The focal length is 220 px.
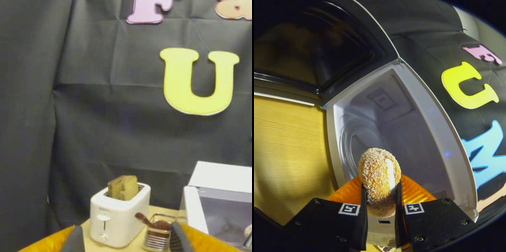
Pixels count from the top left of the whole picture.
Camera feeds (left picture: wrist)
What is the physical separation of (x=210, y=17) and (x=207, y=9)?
0.069m

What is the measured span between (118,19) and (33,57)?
490 millimetres

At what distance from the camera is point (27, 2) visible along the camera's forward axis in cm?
75.5

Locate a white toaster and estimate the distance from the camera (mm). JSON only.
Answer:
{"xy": [119, 215], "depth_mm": 529}

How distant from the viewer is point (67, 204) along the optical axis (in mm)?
1019

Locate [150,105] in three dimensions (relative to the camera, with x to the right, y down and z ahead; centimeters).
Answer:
(10.8, -10.3, 93.9)

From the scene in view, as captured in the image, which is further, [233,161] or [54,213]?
[54,213]

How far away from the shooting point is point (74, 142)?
3.275ft

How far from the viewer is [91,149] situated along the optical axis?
98.5 cm

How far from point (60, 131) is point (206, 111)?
27.27 inches

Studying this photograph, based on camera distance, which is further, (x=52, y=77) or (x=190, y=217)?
(x=52, y=77)

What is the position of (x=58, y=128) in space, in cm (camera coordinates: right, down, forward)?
(-33.1, 1.1, 101.5)

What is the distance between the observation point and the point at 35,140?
0.893m

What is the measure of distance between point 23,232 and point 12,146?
1.525 ft

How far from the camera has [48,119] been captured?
96.4 centimetres

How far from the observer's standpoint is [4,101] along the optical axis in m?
0.746

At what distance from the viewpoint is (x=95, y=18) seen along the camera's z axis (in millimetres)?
1031

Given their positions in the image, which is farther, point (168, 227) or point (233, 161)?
point (233, 161)
